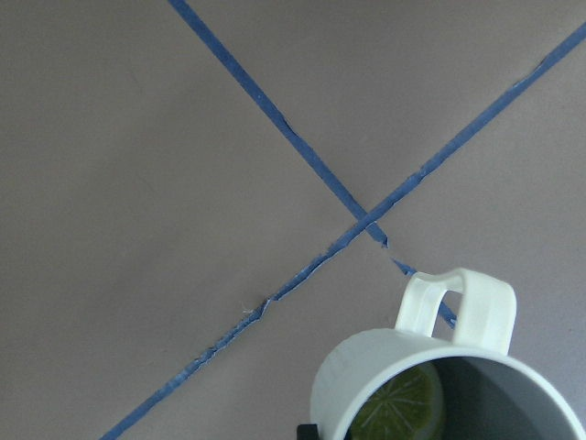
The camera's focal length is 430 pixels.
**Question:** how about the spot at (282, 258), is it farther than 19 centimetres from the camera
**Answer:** Yes

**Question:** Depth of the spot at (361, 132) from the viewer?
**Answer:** Around 34.3 centimetres

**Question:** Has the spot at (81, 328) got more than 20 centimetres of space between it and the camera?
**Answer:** Yes

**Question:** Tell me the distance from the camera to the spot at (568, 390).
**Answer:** Around 39.1 centimetres

